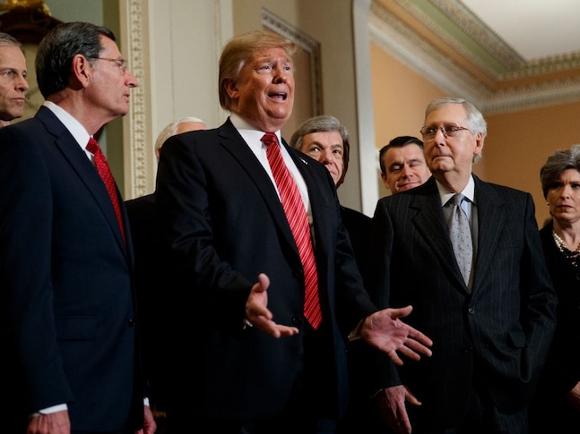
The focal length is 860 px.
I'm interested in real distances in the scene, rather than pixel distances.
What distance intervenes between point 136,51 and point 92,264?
7.87 feet

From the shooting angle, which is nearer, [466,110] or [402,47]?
[466,110]

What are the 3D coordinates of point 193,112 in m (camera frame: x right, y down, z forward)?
(-0.48, -0.52, 4.27)

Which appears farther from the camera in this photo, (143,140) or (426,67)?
(426,67)

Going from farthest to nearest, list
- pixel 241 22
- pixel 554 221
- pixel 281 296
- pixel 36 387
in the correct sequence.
1. pixel 241 22
2. pixel 554 221
3. pixel 281 296
4. pixel 36 387

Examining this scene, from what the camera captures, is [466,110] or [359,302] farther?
[466,110]

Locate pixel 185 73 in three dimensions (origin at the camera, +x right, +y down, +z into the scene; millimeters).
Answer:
(-521, -713, 4245)

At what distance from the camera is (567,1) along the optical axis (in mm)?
9003

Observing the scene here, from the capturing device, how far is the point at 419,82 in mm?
9725

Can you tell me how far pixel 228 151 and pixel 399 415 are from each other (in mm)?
869

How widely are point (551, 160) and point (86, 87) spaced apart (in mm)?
1979

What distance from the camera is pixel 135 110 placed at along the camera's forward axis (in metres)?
3.96

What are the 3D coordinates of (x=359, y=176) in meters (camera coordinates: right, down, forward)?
(0.44, -0.26, 5.48)

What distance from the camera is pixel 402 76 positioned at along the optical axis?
927 centimetres

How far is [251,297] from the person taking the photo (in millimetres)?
1726

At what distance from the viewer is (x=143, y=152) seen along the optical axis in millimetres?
3931

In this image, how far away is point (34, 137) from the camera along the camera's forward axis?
5.80 ft

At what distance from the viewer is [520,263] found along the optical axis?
2677mm

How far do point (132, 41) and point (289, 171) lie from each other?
2.12 metres

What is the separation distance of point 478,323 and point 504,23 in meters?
7.77

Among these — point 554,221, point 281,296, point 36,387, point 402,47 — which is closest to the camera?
point 36,387

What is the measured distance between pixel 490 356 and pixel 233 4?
2987 mm

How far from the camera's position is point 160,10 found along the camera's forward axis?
4097mm
